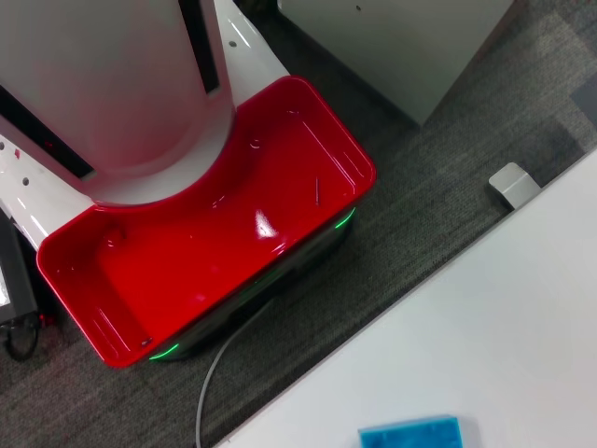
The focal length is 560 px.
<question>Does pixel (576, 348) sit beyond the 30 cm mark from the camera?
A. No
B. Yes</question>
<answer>A. No</answer>
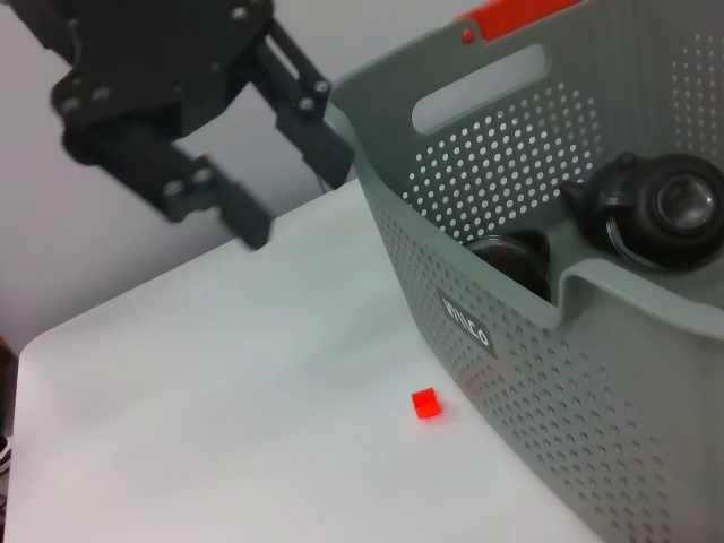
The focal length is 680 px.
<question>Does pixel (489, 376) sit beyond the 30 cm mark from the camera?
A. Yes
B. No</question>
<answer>A. Yes</answer>
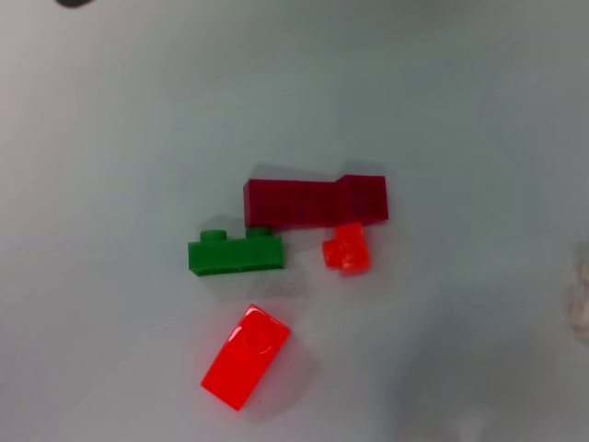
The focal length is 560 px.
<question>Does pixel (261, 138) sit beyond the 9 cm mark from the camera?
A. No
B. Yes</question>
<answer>B. Yes</answer>
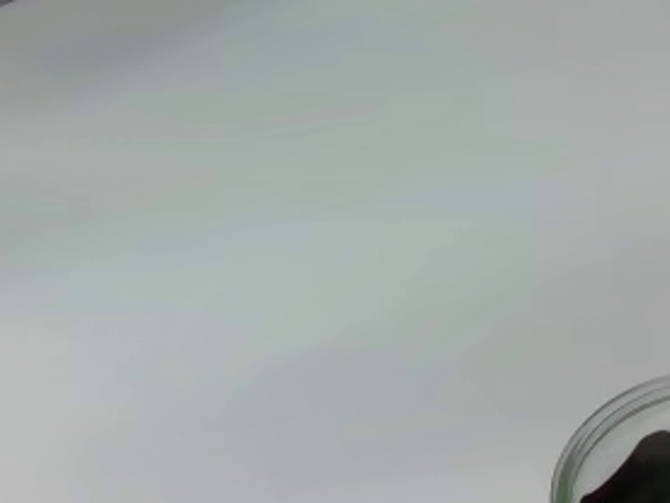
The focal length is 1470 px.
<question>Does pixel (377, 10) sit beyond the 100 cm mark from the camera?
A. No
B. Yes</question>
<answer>A. No</answer>
